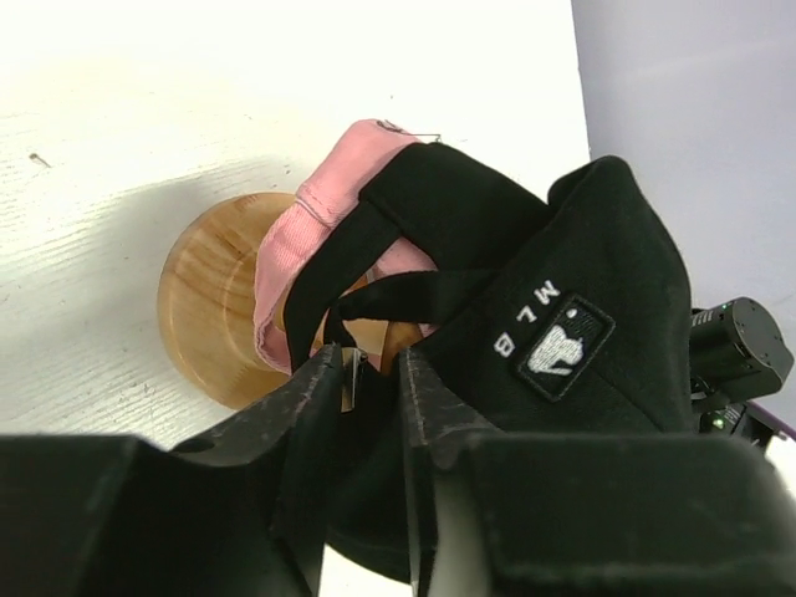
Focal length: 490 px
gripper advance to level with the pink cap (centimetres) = 6.9
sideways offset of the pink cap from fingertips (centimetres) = 0.2 left
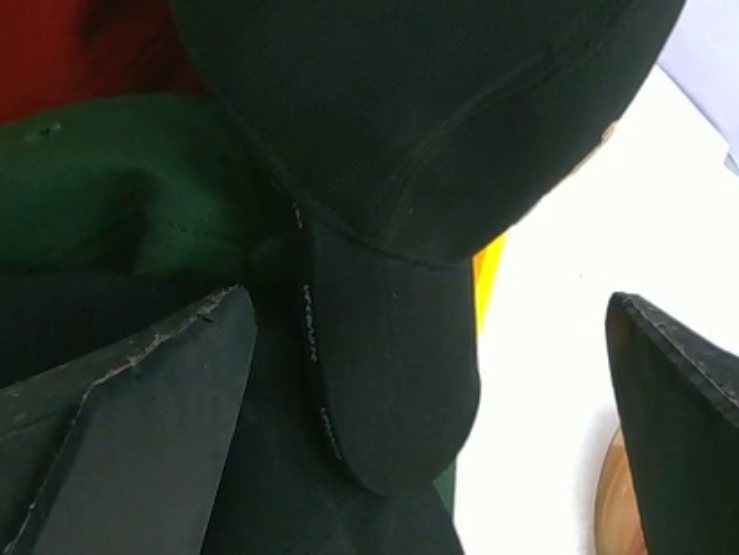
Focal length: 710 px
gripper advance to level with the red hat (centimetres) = 7.4
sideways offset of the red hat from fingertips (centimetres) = 10.3 left
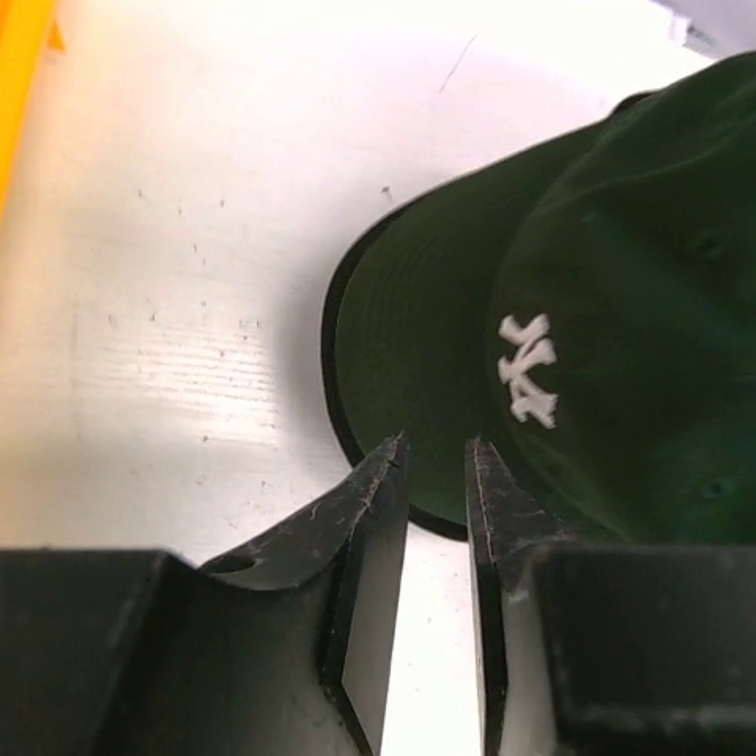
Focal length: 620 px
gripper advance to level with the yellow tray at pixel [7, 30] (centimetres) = 15.6
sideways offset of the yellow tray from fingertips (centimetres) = 15.9 left
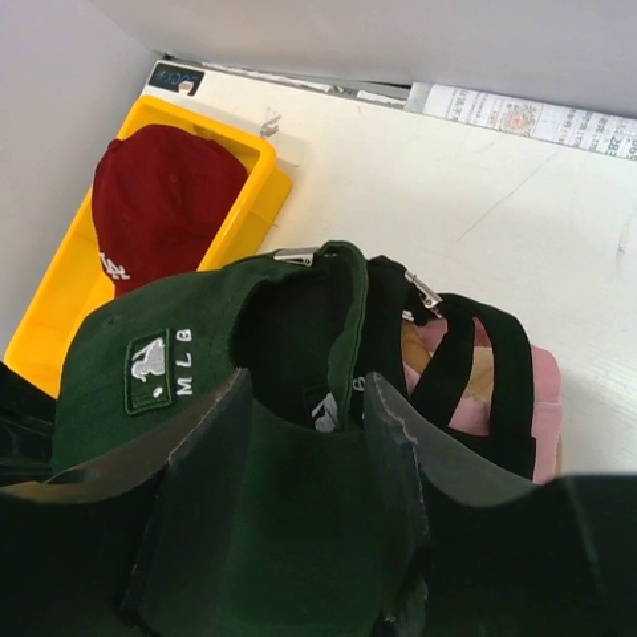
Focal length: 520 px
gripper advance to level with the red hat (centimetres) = 35.3
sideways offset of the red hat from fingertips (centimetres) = 15.8 left
